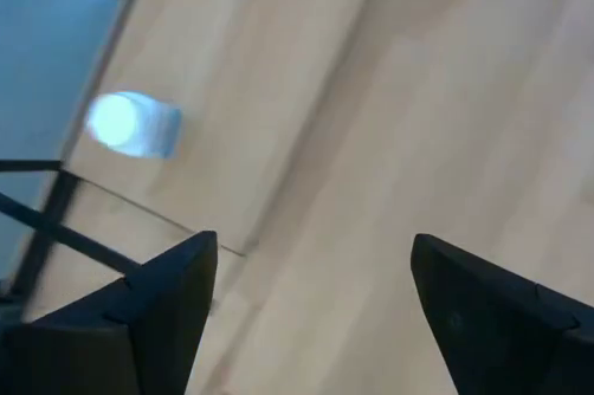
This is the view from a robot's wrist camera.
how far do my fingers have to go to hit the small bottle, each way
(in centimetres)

Left: 12.3 cm; up: 0.2 cm; forward: 18.9 cm.

